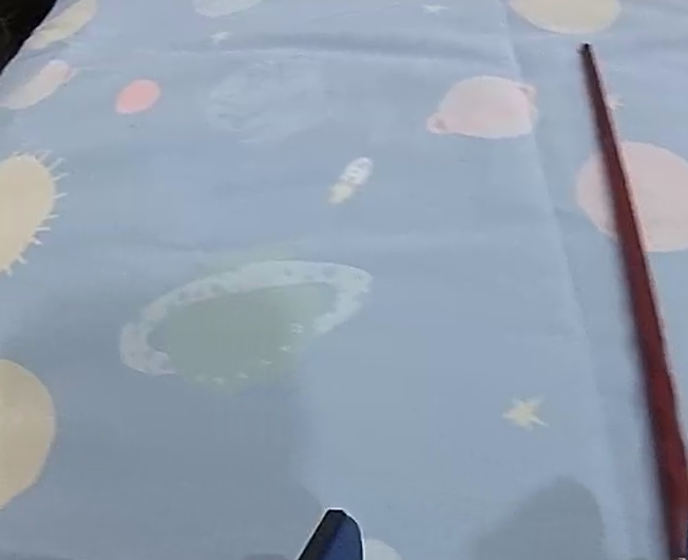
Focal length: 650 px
distance from camera to point x=227, y=196 (cm)	21.5
shallower of the blue planet-print tablecloth seen at x=203, y=210 and point x=58, y=421	point x=58, y=421
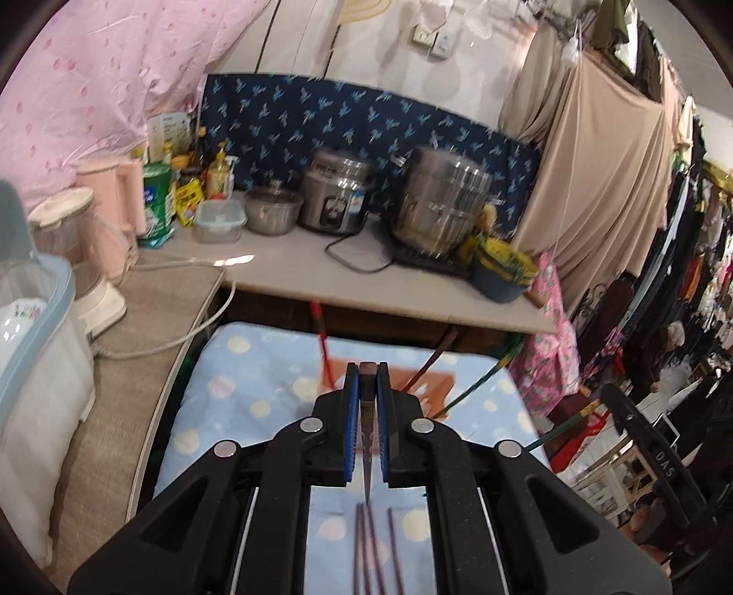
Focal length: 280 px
distance from camera to the table seen at x=257, y=380 (cm)	44.9
shallower of the pink holder seen at x=435, y=382 and point x=370, y=216	pink holder seen at x=435, y=382
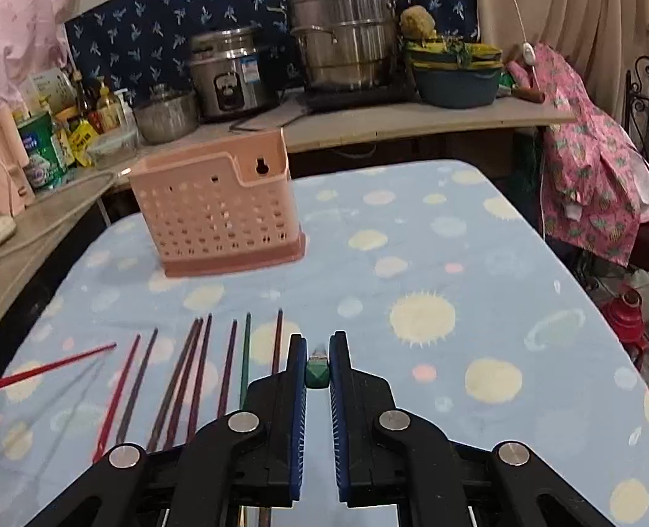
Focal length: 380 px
distance from camera to the green chopstick seen at x=317, y=371 (cm)	10.6
shallower of the pink perforated holder seen at x=216, y=224 and point x=590, y=375	point x=590, y=375
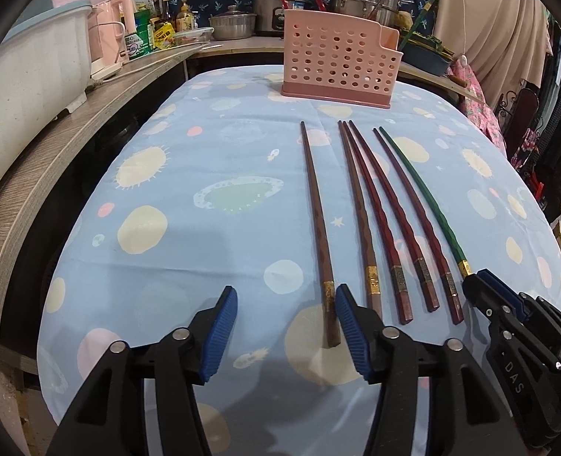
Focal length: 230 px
distance from camera to the blue patterned tablecloth seen at x=217, y=166 (cm)	20.5
shallower of point x=266, y=268 and point x=161, y=181	point x=266, y=268
